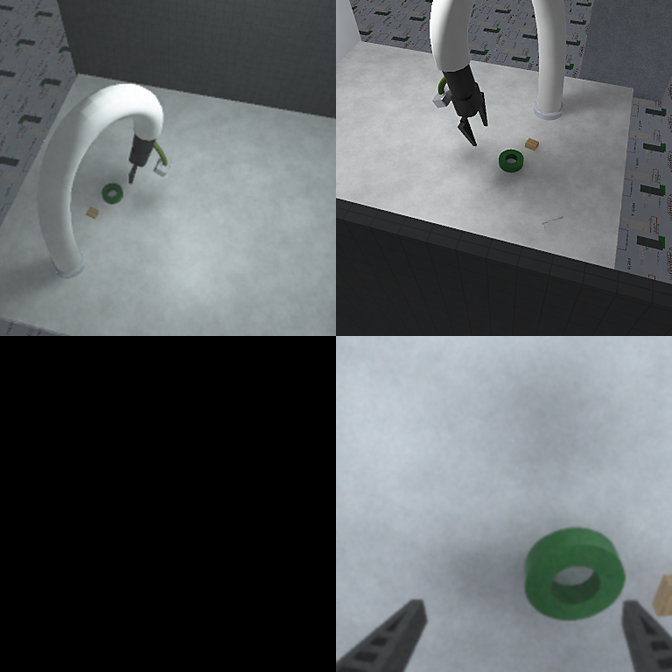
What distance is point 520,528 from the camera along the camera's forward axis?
21.8 centimetres

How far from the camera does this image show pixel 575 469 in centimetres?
19.8

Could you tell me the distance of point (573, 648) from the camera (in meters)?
0.272

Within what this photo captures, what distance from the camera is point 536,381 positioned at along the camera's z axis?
0.575 feet

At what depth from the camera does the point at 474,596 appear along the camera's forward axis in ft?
0.807

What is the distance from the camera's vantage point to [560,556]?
0.204 m

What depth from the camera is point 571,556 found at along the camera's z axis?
8.02 inches
